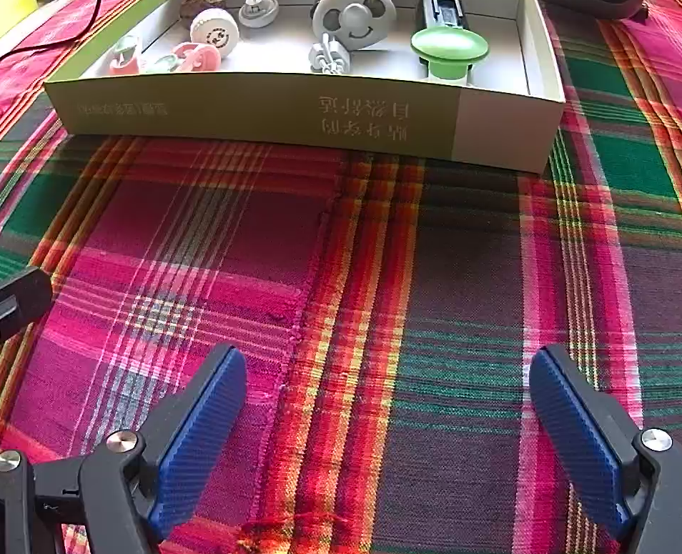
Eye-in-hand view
Query: From the camera, how far is point column 87, row 336?
Result: 5.3 in.
Query: From the camera, how far is point column 76, row 134?
Result: 7.8 in.
Query: From the camera, how far is the white dial-like cap near column 213, row 32?
Result: 8.1 in.
Query: From the camera, how far is the shallow green cardboard box near column 273, row 114?
Result: 6.3 in.
Query: From the camera, how far is the tabletop near column 459, row 272?
Result: 5.4 in.
Query: From the camera, how far is the round white disc near column 352, row 15?
Result: 7.7 in.
